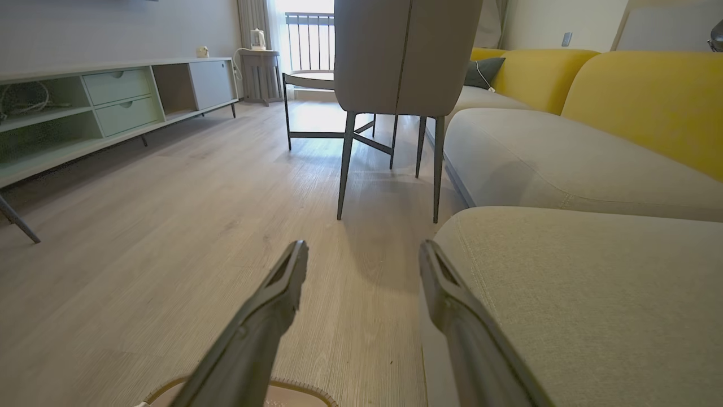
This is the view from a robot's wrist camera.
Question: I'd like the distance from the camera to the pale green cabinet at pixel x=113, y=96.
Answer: roughly 141.2 cm

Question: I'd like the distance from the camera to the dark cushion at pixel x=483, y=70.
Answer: roughly 236.6 cm

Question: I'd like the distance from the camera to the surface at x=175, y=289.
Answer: roughly 77.0 cm

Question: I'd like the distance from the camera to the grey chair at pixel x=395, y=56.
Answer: roughly 81.3 cm

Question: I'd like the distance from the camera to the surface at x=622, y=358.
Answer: roughly 23.3 cm

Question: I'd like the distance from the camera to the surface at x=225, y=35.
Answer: roughly 309.0 cm

